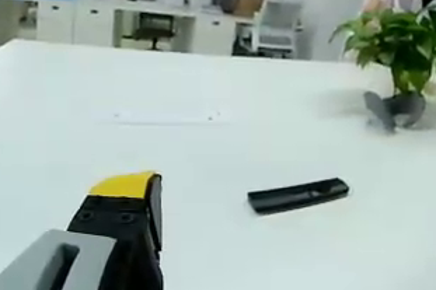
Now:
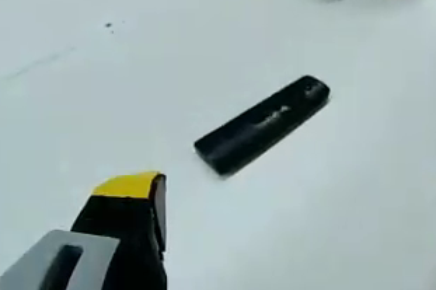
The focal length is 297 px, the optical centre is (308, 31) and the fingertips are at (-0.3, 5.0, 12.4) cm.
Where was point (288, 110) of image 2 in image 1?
[316, 194]
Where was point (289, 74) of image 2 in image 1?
[327, 176]
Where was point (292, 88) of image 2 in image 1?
[323, 183]
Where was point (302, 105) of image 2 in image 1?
[327, 193]
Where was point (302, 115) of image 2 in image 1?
[325, 198]
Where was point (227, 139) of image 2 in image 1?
[270, 197]
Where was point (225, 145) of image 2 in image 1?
[268, 199]
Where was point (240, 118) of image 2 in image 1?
[282, 189]
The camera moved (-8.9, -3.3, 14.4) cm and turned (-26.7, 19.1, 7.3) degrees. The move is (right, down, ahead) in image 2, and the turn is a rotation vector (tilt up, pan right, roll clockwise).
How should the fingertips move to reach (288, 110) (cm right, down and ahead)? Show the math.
Match in image 1: (316, 194)
Lens distortion: too large to triangulate
Depth ≈ 27.8 cm
Right of the camera ≈ -2.0 cm
Down from the camera ≈ 7.6 cm
Offset = (right, down, depth) − fingertips = (-2.0, 7.6, 27.8) − (-0.3, 5.0, 12.4) = (-1.7, 2.6, 15.4) cm
Is that point where the fingertips would close? no
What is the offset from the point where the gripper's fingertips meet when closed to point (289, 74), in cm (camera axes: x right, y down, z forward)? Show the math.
Match in image 1: (327, 176)
Lens distortion: too large to triangulate
Depth ≈ 34.4 cm
Right of the camera = (x − centre x) × depth ÷ focal length = (289 − 308) × 34.4 ÷ 297 = -2.2 cm
Down from the camera = (y − centre y) × depth ÷ focal length = (74 − 31) × 34.4 ÷ 297 = 5.0 cm
Offset = (right, down, depth) − fingertips = (-2.2, 5.0, 34.4) − (-0.3, 5.0, 12.4) = (-1.9, 0.0, 22.0) cm
Is that point where the fingertips would close? no
